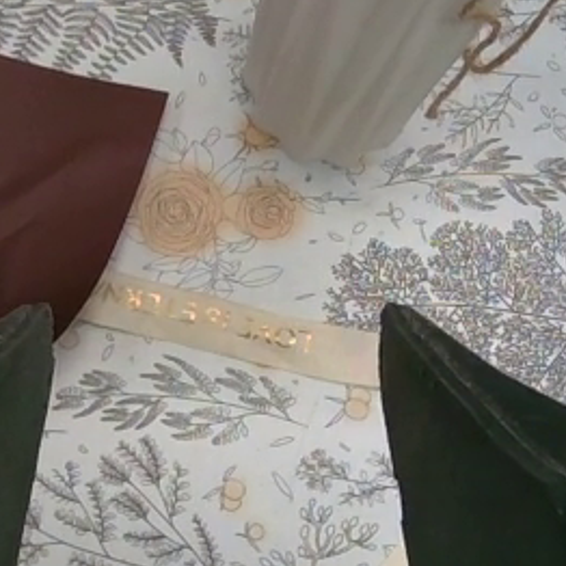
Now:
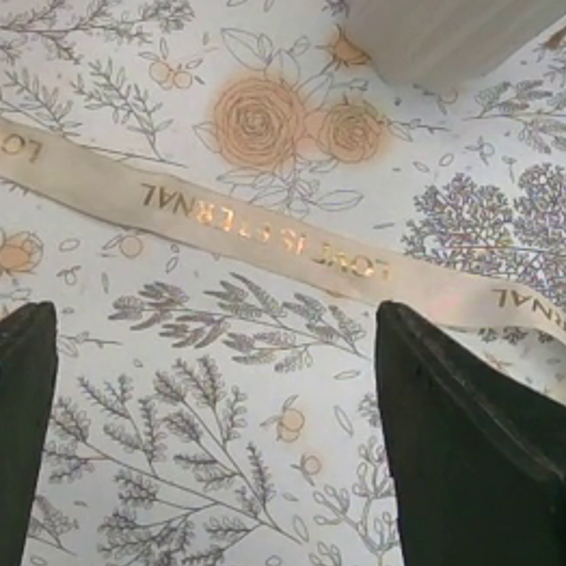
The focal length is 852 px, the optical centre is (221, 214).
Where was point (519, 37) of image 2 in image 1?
[398, 112]
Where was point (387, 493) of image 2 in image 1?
[332, 552]
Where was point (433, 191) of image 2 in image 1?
[349, 258]
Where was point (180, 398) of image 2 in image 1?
[125, 478]
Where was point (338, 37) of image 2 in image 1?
[246, 124]
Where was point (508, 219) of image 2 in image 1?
[424, 277]
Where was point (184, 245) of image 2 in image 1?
[118, 332]
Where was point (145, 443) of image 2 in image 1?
[95, 525]
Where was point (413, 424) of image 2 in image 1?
on the gripper
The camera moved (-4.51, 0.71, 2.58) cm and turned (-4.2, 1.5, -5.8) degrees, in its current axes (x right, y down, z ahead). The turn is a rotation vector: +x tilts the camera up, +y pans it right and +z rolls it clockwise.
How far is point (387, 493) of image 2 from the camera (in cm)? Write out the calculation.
In image 1: (332, 552)
Lens distortion: small
Without the rotation = (332, 552) rotated by (4.2, -1.5, 5.8) degrees = (276, 489)
Parallax in x = 276 − 387 = -111 px
Pixels from centre = 276 − 221 = 55 px
Depth = (focal length × move right − pixels from centre × move ahead) ÷ parallax = (852 × (-4.51) − 55 × 2.58) ÷ (-111) = (-3842.52 − 141.9) ÷ (-111) = -3984.42 ÷ (-111) = 35.9 cm
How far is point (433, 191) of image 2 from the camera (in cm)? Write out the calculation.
In image 1: (349, 258)
Lens distortion: small
Without the rotation = (349, 258) rotated by (4.2, -1.5, 5.8) degrees = (324, 207)
Parallax in x = 324 − 433 = -109 px
Pixels from centre = 324 − 221 = 103 px
Depth = (focal length × move right − pixels from centre × move ahead) ÷ parallax = (852 × (-4.51) − 103 × 2.58) ÷ (-109) = (-3842.52 − 265.74) ÷ (-109) = -4108.26 ÷ (-109) = 37.7 cm
